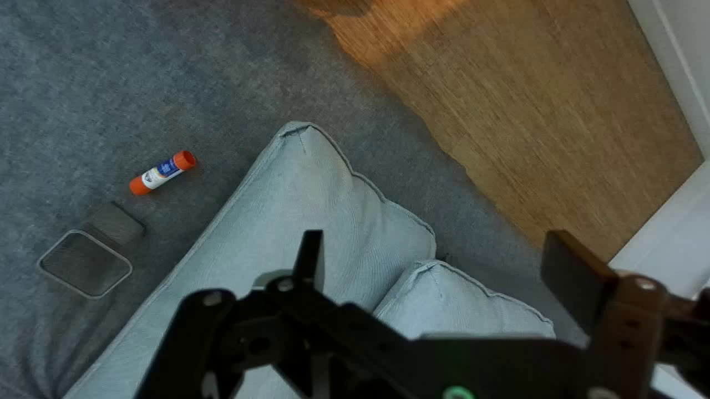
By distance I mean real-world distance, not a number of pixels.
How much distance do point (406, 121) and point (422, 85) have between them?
0.474 metres

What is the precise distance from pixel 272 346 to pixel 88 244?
1.867 feet

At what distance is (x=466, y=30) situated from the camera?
1246 mm

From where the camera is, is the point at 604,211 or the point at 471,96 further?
the point at 604,211

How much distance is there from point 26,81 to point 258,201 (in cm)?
35.6

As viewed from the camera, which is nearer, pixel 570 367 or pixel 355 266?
pixel 570 367

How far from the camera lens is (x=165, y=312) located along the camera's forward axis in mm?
570

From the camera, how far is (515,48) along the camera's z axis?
1314mm

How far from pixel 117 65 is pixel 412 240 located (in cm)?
51.6

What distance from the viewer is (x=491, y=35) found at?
1276mm

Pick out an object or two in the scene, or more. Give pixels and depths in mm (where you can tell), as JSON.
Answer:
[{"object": "dark mesh holder", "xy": [86, 264]}, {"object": "red-and-white glue stick", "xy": [162, 173], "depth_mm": 605}, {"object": "grey pillows", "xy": [332, 200], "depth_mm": 561}]

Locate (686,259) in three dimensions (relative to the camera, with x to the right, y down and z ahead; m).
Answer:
(1.349, 0.236, 1.670)

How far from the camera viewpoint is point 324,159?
0.553 meters

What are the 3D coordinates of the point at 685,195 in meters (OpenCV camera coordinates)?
(1.408, -0.027, 1.750)

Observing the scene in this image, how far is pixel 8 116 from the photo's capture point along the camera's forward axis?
566mm

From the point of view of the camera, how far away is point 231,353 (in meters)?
0.108

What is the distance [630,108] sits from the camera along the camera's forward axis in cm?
153.6
